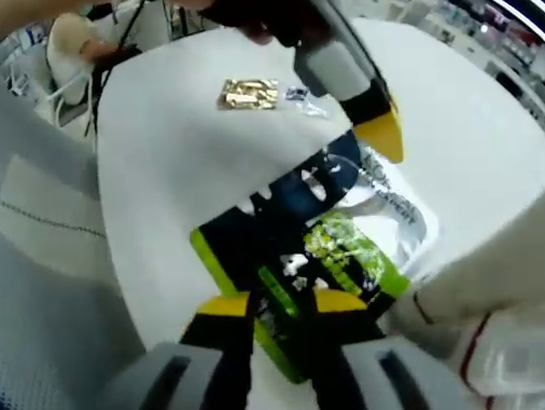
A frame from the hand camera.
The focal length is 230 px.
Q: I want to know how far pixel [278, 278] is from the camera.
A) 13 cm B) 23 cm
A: A
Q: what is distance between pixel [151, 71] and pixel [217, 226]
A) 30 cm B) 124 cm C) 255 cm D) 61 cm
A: A
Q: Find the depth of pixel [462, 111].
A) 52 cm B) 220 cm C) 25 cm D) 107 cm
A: C
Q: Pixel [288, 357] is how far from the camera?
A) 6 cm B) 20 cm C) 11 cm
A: C
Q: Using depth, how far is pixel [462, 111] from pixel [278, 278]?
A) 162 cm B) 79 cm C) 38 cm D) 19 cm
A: C
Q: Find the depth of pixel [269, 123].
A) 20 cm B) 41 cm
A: A
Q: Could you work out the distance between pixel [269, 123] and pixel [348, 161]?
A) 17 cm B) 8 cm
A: B
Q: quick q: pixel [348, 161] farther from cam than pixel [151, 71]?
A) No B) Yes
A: A
